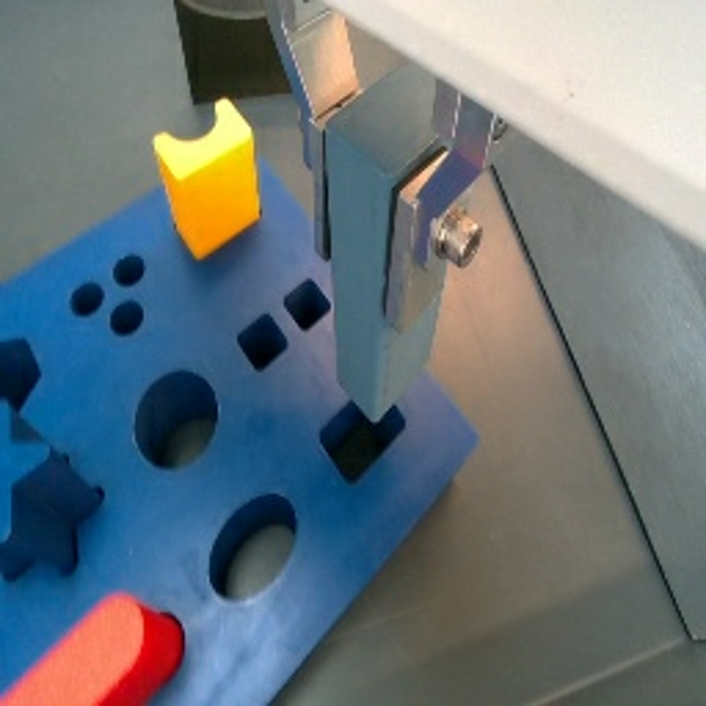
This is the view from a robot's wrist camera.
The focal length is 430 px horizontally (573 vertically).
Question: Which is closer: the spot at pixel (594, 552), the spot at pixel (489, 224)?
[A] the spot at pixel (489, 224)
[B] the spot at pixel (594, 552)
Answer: B

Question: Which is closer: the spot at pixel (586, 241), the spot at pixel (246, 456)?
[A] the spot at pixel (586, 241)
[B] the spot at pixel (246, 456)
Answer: B

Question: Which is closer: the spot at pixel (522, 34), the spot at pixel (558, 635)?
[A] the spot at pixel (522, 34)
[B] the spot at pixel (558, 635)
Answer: A

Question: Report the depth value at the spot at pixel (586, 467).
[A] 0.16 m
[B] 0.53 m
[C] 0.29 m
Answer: C

